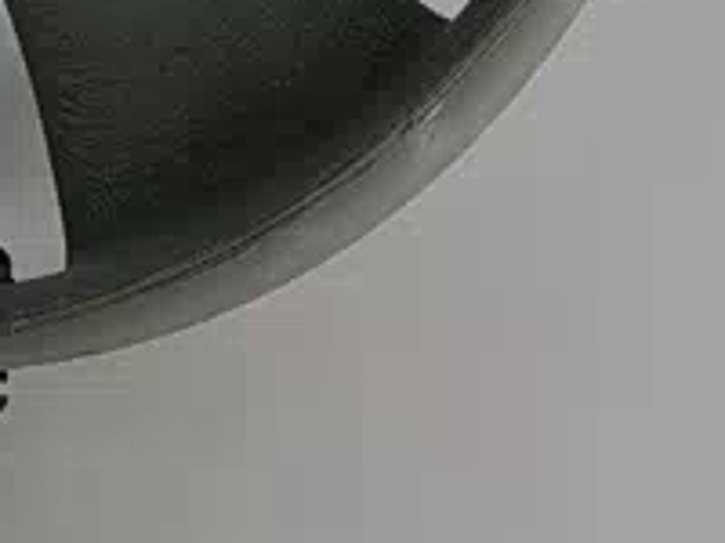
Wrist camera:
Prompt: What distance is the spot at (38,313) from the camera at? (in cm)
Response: I'd estimate 12.3cm.

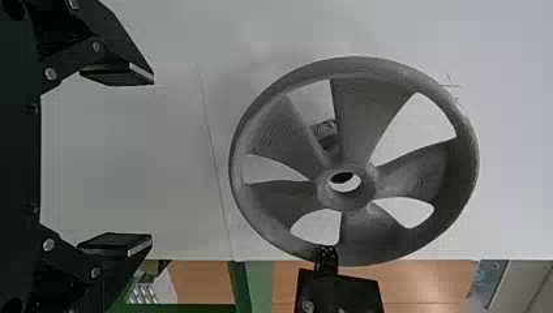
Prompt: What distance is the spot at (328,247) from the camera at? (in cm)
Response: I'd estimate 40.6cm.

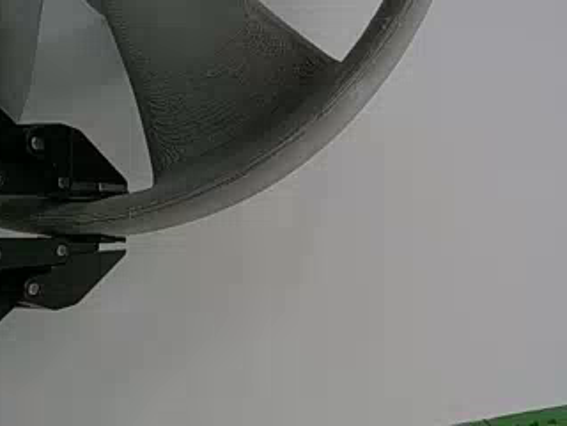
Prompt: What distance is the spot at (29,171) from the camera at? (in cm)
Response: I'd estimate 11.4cm.

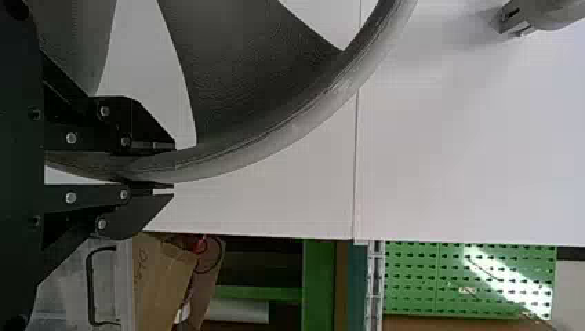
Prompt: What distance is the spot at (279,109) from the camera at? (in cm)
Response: I'd estimate 12.4cm.

